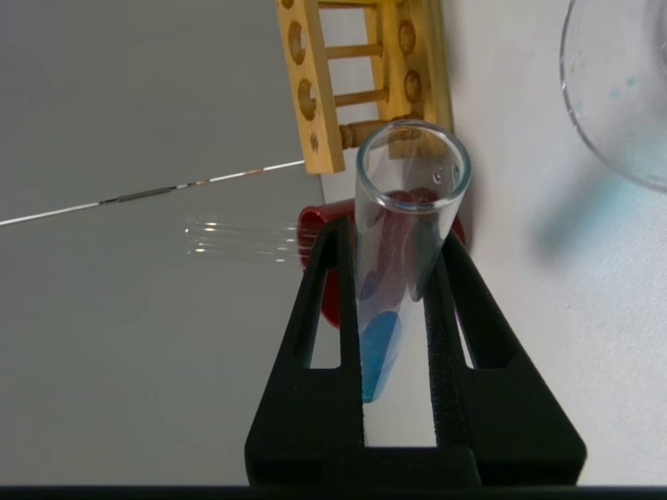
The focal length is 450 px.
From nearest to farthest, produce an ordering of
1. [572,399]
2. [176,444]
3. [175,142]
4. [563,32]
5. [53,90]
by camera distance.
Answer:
1. [563,32]
2. [572,399]
3. [53,90]
4. [175,142]
5. [176,444]

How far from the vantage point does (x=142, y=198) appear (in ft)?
1.339

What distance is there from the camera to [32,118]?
0.359 metres

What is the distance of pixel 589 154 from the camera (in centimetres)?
20.1

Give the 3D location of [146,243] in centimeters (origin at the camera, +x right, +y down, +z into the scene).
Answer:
(-17.2, -0.6, 41.6)

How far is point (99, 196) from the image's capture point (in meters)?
0.392

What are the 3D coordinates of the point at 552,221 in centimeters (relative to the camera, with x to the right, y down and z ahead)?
(11.4, -1.5, 23.0)

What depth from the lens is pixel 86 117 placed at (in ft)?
1.233

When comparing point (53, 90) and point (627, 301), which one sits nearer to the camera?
point (627, 301)

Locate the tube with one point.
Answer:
(401, 229)

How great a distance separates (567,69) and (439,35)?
0.088 metres

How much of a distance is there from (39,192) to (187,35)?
0.602 ft

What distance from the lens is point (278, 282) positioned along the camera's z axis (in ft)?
1.595

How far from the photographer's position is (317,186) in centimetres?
48.5

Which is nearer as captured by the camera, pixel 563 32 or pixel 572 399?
pixel 563 32

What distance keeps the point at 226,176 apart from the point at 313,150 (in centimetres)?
20.5

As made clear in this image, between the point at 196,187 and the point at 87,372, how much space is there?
0.644ft

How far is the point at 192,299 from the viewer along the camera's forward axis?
1.464 feet
